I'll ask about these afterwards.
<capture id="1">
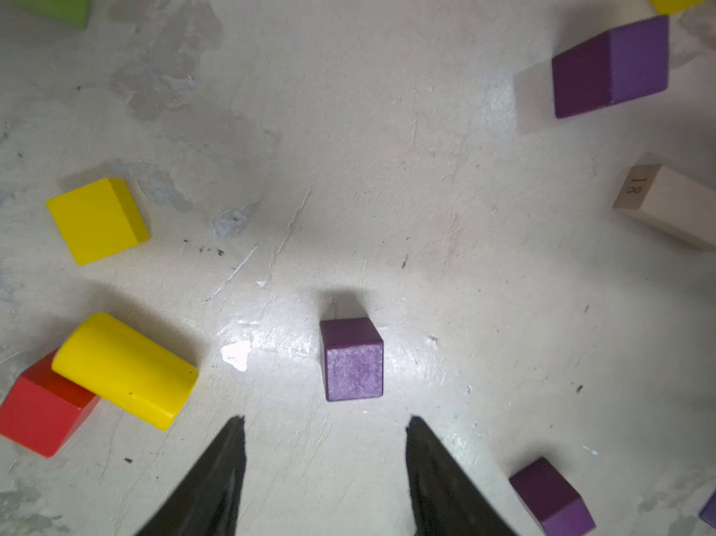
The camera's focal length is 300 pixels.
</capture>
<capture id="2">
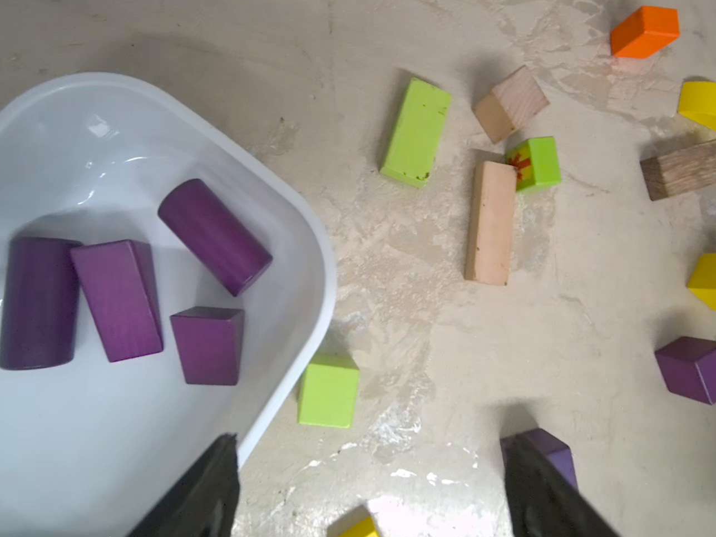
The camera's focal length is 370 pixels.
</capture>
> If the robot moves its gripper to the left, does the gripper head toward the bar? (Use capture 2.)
yes
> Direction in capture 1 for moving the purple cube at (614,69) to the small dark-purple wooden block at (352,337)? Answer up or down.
down
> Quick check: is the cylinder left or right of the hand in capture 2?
left
